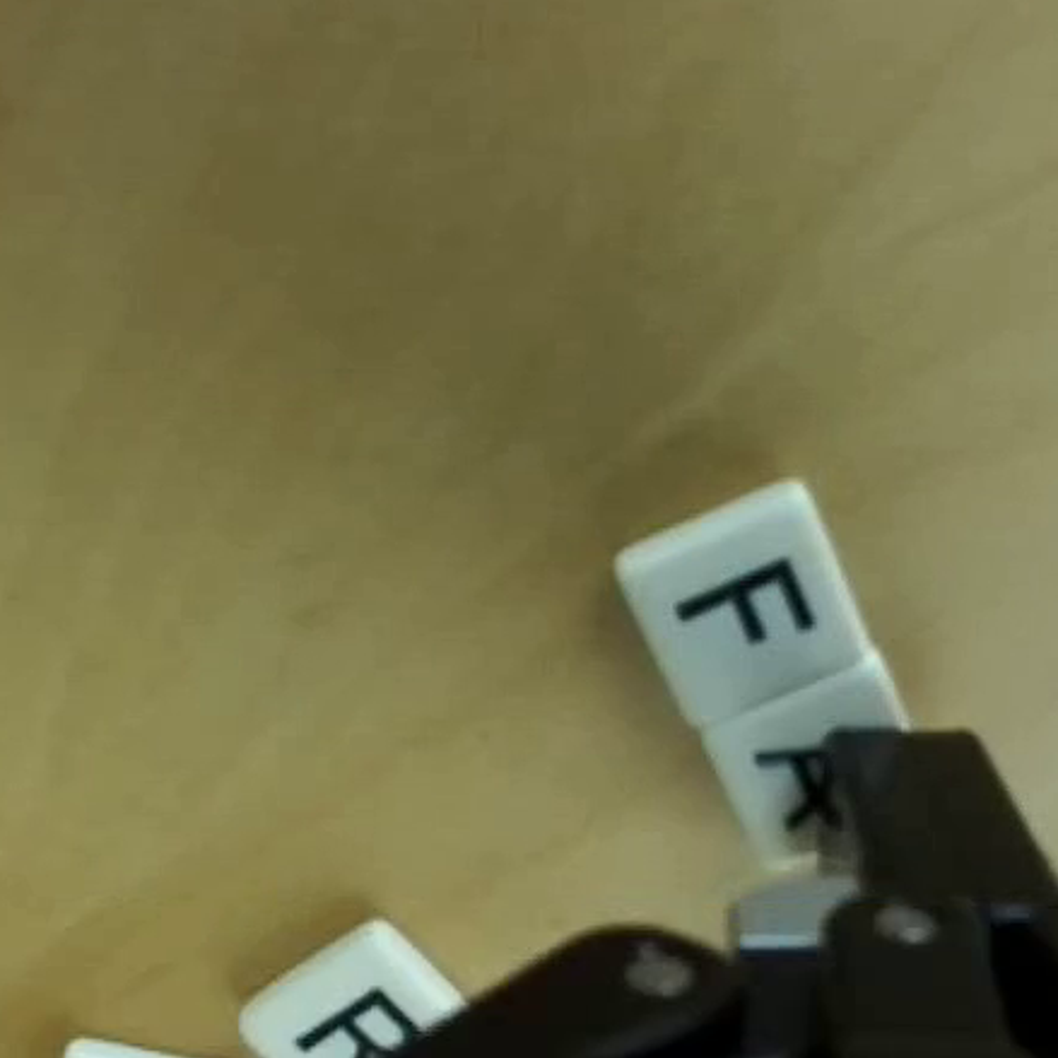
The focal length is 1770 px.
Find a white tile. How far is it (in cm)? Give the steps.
Position in the image: (731, 579)
Edge pixels: (649, 645), (837, 564)
Apparent span = √((837 − 649)² + (645 − 564)²) = 205 px
True span ≈ 1.8 cm
Distance from the camera = focal length × true span / apparent span = 1770 × 1.8 / 205 = 15.5 cm
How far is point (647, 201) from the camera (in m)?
0.146
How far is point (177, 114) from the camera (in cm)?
14.0
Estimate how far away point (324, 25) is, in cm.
13.8
